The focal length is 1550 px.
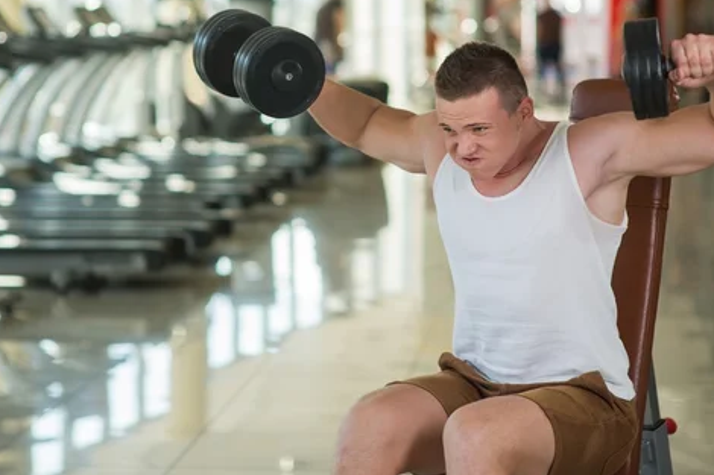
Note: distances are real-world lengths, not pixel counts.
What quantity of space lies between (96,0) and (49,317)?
6.99 meters

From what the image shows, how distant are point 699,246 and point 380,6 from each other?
42.7 ft

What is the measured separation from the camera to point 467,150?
8.30 ft

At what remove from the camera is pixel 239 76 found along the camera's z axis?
102 inches

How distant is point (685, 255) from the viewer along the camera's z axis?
25.2 ft

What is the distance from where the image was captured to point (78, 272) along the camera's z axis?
21.9 ft

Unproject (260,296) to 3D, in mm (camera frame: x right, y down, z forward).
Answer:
(-412, 253, 6607)

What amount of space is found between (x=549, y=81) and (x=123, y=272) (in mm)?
17841

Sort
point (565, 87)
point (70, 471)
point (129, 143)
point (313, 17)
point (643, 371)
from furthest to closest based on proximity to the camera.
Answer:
point (565, 87)
point (313, 17)
point (129, 143)
point (70, 471)
point (643, 371)

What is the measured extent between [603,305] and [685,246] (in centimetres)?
558

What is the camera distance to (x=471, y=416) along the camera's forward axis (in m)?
2.37

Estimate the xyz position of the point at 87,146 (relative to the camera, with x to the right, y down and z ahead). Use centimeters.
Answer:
(-186, -63, 1067)

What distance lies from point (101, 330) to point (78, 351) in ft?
1.27

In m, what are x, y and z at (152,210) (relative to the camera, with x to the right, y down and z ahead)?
(-1.06, -0.14, 8.03)

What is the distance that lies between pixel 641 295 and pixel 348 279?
14.1 feet

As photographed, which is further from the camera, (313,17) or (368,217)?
(313,17)

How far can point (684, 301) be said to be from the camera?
6.41 meters

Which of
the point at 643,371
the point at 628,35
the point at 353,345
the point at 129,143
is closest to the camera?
the point at 628,35

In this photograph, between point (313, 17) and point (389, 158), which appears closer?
point (389, 158)

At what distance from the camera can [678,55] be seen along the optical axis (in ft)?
7.63

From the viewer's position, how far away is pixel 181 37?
35.3ft

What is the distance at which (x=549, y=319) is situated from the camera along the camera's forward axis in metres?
2.55
